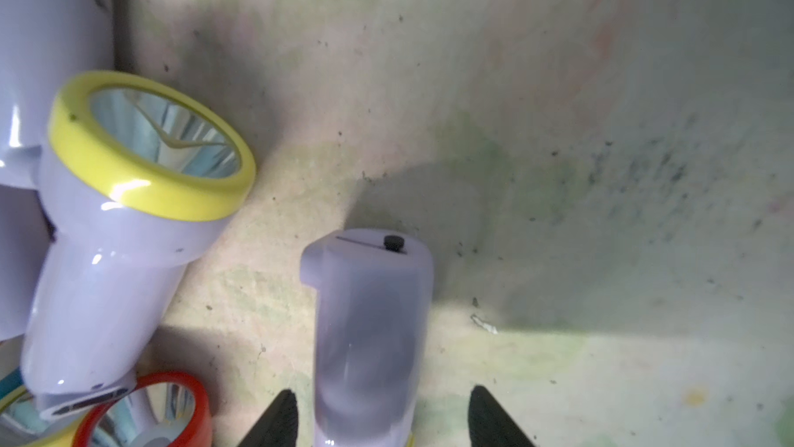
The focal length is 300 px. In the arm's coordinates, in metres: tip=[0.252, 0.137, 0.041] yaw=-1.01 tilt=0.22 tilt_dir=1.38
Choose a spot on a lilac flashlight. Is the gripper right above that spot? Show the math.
Lilac flashlight: pixel (369, 337)
Going straight down, the gripper lands at: (376, 400)
Gap right in the image ≈ -0.002 m
Gap up in the image ≈ 0.027 m
Image right, in the arm's axes = (cos(yaw), sin(yaw)) = (cos(-1.01), sin(-1.01)) = (0.532, -0.847)
Image up, in the arm's axes = (-sin(yaw), cos(yaw)) = (0.847, 0.532)
Move = gap right × image right + gap up × image up = -0.002 × (0.532, -0.847) + 0.027 × (0.847, 0.532) = (0.022, 0.016) m
Target = tip + move = (0.252, 0.137) + (0.022, 0.016) = (0.274, 0.153) m
Distance to move = √(0.022² + 0.016²) = 0.027 m
Lined up (within 0.02 m)? 0.027 ≥ 0.02, so no
